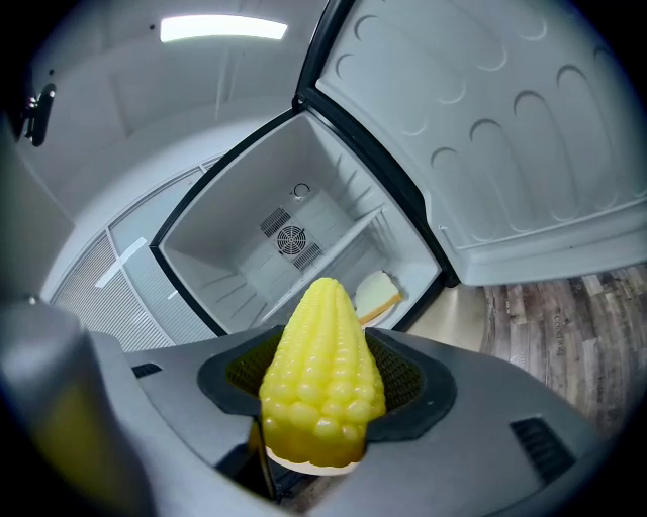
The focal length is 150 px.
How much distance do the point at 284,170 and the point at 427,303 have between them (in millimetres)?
456

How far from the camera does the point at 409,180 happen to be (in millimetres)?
188

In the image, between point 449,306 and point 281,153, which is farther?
point 281,153

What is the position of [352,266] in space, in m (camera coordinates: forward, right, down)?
(0.461, 0.084, 0.036)

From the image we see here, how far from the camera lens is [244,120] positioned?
1646mm

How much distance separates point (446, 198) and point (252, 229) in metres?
0.457

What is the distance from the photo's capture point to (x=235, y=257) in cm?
41.5

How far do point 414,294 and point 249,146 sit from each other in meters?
0.413

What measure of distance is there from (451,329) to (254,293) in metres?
0.462

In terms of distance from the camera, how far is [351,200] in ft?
1.183

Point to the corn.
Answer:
(324, 369)

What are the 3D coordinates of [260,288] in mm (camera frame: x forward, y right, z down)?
(427, -191, 101)

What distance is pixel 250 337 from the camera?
0.070 meters

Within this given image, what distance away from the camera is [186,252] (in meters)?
0.249

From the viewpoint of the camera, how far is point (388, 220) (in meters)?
0.299

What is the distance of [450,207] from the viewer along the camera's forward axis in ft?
0.569

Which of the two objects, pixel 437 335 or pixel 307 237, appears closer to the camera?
pixel 437 335

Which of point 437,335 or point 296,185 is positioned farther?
point 296,185
